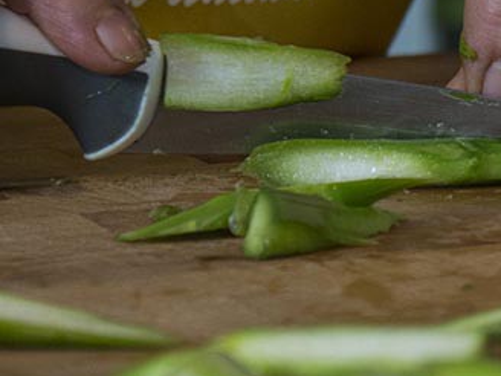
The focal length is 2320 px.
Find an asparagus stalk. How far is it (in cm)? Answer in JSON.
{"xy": [246, 74], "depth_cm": 54.2}
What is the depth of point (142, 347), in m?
0.43
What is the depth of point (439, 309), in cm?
45.4
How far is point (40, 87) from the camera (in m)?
0.54
